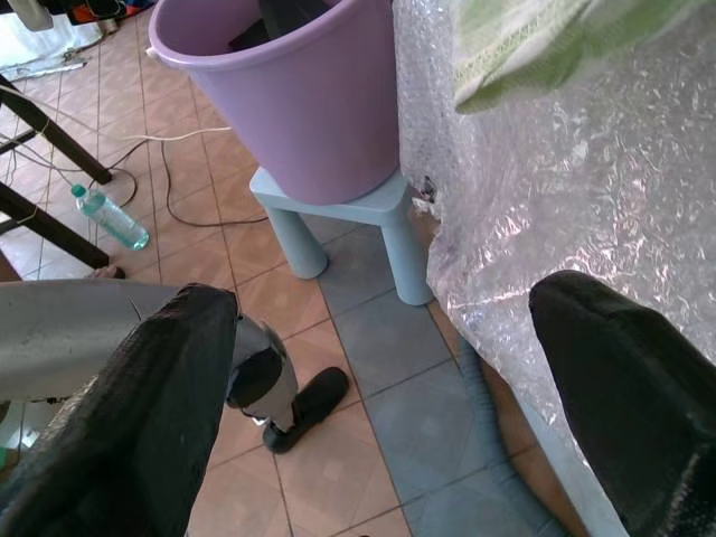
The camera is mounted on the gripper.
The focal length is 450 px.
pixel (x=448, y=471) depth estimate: 75.2 cm.
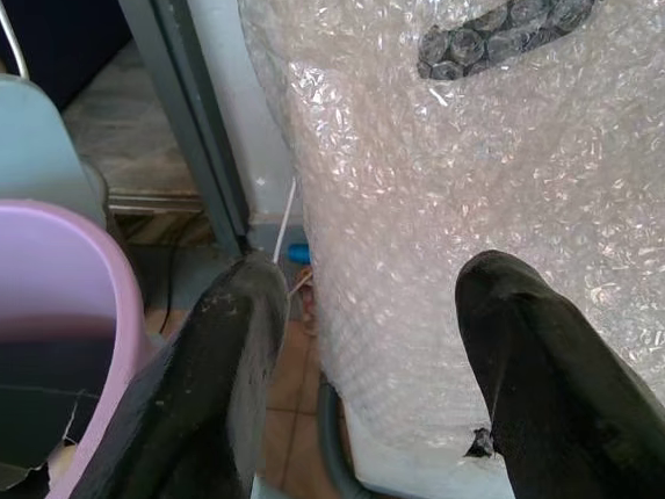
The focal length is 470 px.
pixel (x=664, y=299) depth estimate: 18.7 cm.
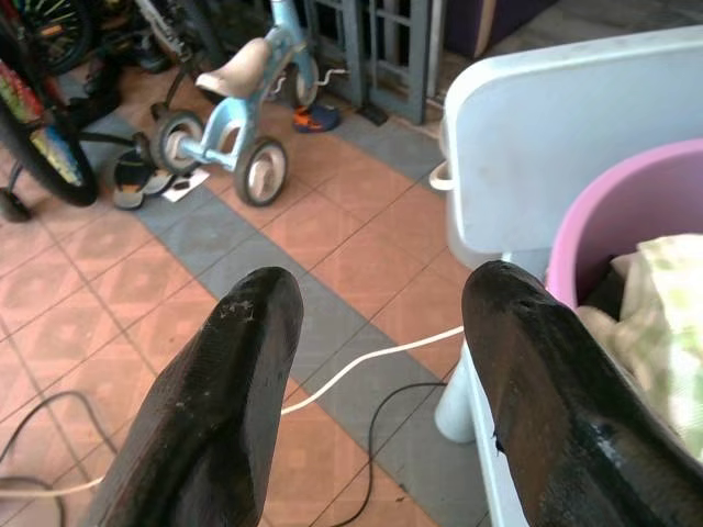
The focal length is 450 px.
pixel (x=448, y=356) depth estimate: 90.6 cm.
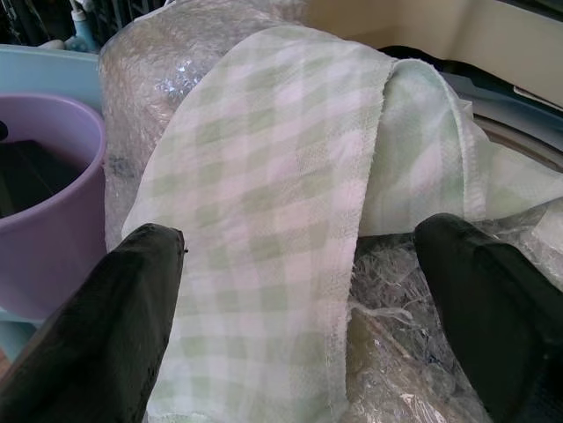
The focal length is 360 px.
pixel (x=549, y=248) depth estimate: 11.2 cm.
